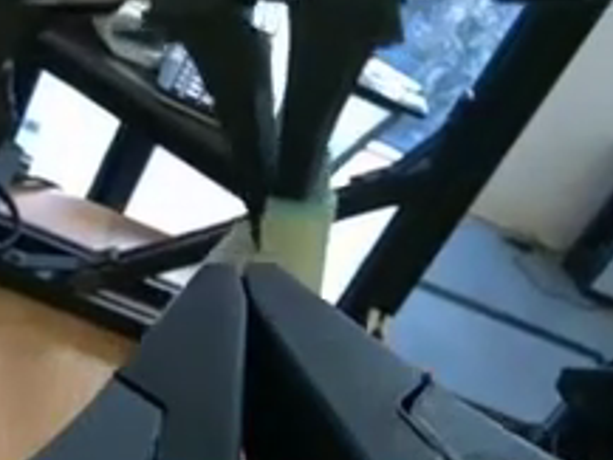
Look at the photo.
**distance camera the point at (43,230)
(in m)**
It's 0.76 meters away.

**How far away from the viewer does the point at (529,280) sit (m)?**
Looks like 3.41 meters.

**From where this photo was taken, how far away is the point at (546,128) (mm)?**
Around 3484 millimeters.

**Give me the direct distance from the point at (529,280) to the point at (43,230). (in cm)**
I'd say 283 centimeters.

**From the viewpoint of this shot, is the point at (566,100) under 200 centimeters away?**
no

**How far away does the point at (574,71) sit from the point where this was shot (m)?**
The point at (574,71) sits about 3.40 meters away.

